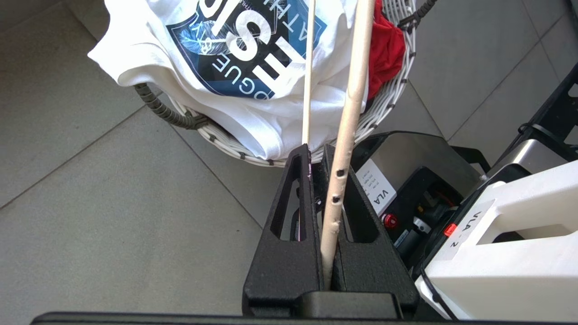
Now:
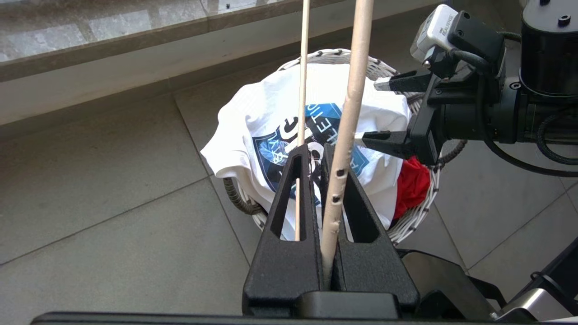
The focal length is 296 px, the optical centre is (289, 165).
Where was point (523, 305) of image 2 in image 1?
[513, 160]
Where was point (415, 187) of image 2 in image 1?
[388, 54]
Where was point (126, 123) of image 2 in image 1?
[17, 55]
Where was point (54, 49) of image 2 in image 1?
out of view
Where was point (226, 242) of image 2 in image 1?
[193, 170]
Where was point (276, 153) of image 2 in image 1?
[203, 40]
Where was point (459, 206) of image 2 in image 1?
[434, 77]
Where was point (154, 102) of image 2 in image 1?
[43, 18]
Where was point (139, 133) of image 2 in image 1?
[40, 65]
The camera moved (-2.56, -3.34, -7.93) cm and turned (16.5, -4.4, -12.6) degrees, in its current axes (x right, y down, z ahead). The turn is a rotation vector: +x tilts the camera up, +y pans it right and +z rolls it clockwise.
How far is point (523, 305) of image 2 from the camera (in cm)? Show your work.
In image 1: (513, 160)
Lens distortion: small
With the camera's turn undone = (513, 160) rotated by (-16.5, 4.4, 12.6) degrees = (553, 309)
Parallax in x = 553 − 523 = 30 px
Pixels from centre = 553 − 289 = 264 px
Depth = (focal length × move right − pixels from centre × move ahead) ÷ parallax = (296 × (-2.56) − 264 × (-7.93)) ÷ 30 = (-757.76 − (-2093.52)) ÷ 30 = 1335.76 ÷ 30 = 44.5 cm
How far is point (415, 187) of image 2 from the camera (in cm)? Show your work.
In image 1: (388, 54)
Lens distortion: small
With the camera's turn undone = (388, 54) rotated by (-16.5, 4.4, 12.6) degrees = (420, 167)
Parallax in y = 167 − 187 = -20 px
Pixels from centre = 167 − 165 = 2 px
Depth = (focal length × move down − pixels from centre × move ahead) ÷ parallax = (296 × (-3.34) − 2 × (-7.93)) ÷ (-20) = (-988.64 − (-15.86)) ÷ (-20) = -972.78 ÷ (-20) = 48.6 cm
